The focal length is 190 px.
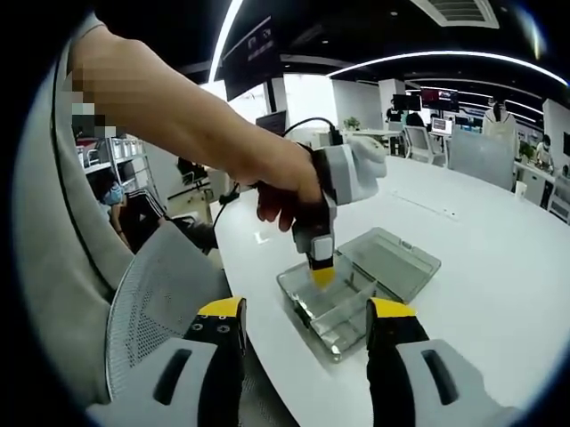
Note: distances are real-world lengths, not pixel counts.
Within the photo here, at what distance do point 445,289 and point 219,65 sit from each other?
3671 mm

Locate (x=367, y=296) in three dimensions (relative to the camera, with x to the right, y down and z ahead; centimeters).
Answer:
(9.8, 11.8, 24.4)

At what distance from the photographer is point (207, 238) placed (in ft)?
3.530

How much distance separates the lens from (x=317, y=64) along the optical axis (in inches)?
142.05

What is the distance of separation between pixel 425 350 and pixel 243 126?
19.7cm

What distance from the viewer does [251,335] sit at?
234 millimetres

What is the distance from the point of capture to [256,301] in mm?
297

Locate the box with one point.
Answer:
(334, 307)

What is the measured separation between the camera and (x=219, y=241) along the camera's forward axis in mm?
486

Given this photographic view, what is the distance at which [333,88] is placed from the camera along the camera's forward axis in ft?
14.319

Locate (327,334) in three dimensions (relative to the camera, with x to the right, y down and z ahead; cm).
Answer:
(3.9, 16.8, 22.5)

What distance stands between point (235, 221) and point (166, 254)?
1.084ft

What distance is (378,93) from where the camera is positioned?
4843mm

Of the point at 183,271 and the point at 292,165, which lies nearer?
the point at 292,165

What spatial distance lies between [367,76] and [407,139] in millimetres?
4095

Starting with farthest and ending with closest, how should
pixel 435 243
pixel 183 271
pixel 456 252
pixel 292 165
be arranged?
pixel 435 243
pixel 456 252
pixel 183 271
pixel 292 165

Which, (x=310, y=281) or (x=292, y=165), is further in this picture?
(x=310, y=281)

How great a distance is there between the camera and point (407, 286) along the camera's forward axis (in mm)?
241
